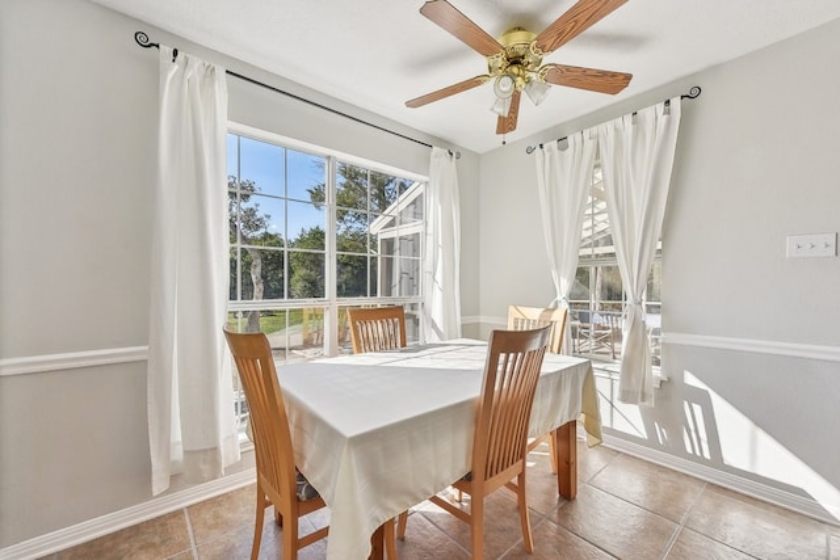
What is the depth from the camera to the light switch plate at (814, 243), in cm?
183.4
